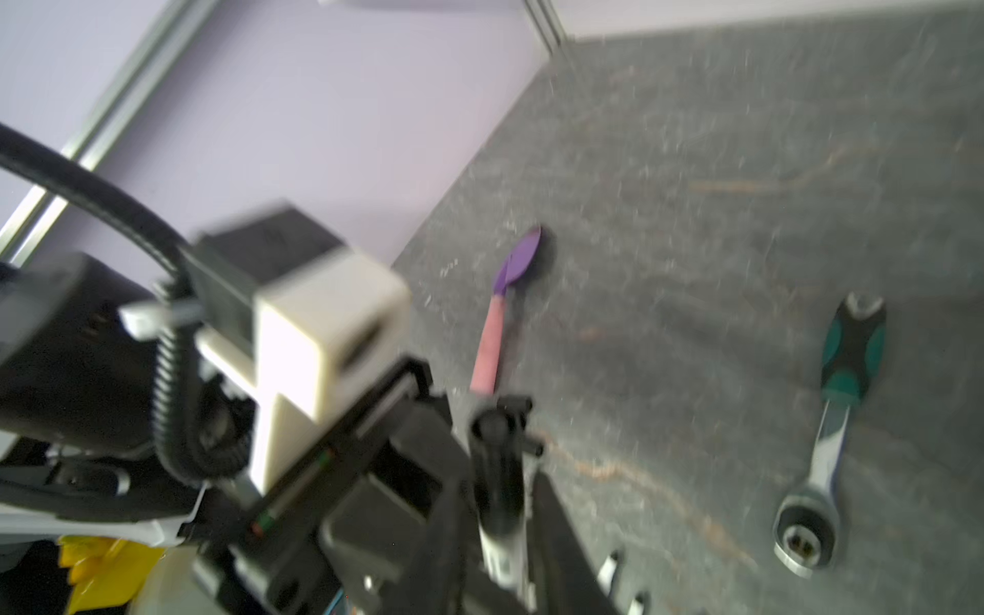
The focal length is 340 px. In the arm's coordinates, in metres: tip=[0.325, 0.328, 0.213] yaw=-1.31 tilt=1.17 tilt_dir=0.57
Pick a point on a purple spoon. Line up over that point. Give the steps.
Purple spoon: pixel (521, 259)
Spot straight below the gripper: (672, 532)
Gap right in the image ≈ -0.092 m
Gap up in the image ≈ 0.250 m
Image right, in the arm's axes = (cos(yaw), sin(yaw)) = (cos(-1.31), sin(-1.31)) = (0.258, -0.966)
Image up, in the arm's axes = (-sin(yaw), cos(yaw)) = (0.966, 0.258)
Move = gap right · image right + gap up · image up = -0.092 · (0.258, -0.966) + 0.250 · (0.966, 0.258) = (0.218, 0.153) m
Goal = tip + move = (0.325, 0.328) + (0.218, 0.153) = (0.543, 0.481) m
Length of the move = √(0.218² + 0.153²) = 0.266 m
Lined up before moving (within 0.02 m)? 0.266 ≥ 0.02, so no
